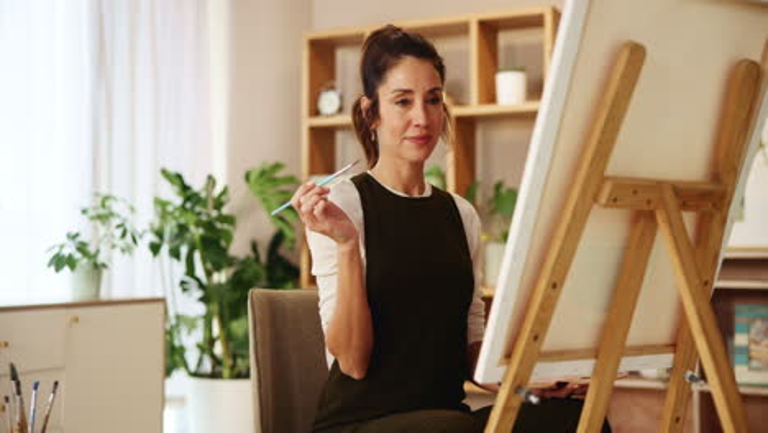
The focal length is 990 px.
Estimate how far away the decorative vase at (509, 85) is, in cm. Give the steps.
Endpoints: (511, 69), (511, 105)
Actual span ≈ 14.7 cm
Span in pixels = 105 - 69 = 36 px
Depth = focal length × actual span / span in pixels = 990 × 14.7 / 36 = 404.2 cm
